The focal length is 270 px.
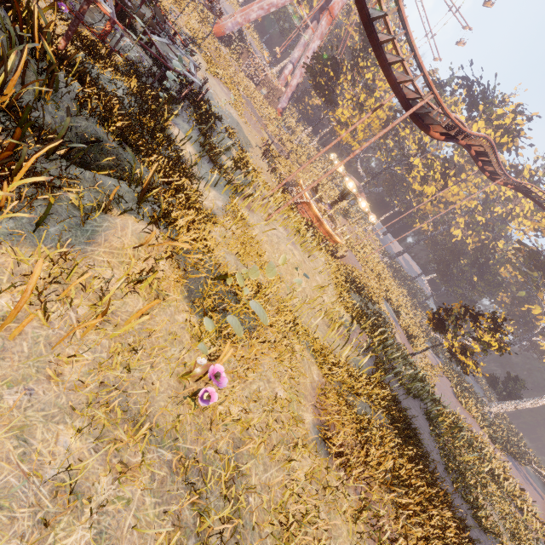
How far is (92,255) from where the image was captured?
4.71 metres

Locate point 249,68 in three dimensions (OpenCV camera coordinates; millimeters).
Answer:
(-3840, -33446, 44688)

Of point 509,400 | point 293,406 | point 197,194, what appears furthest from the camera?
point 509,400

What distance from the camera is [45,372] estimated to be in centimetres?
327

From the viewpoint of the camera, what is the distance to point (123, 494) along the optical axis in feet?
10.1

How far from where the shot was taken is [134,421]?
3713 mm

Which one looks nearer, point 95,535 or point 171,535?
point 95,535

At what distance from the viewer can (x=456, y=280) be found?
180 ft

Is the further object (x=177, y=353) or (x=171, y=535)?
(x=177, y=353)

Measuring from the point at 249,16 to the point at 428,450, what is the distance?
176 feet

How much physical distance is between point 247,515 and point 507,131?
2349 inches

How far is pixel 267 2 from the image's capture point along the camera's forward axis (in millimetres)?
39062

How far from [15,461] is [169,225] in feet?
14.9

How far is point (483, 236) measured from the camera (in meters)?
62.6

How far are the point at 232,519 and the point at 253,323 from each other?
12.2ft

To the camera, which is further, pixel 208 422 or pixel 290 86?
pixel 290 86

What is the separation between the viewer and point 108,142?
21.5 ft

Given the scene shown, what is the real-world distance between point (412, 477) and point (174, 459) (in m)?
6.94

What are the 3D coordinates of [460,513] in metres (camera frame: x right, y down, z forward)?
(6.21, 7.96, 9.02)

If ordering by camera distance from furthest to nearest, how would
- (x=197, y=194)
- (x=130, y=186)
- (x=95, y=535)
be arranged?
(x=197, y=194), (x=130, y=186), (x=95, y=535)

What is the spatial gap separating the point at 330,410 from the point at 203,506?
14.0 feet

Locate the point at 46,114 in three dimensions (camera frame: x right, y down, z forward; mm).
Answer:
(-4631, -3236, 5582)

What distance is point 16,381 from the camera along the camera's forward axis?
9.87ft
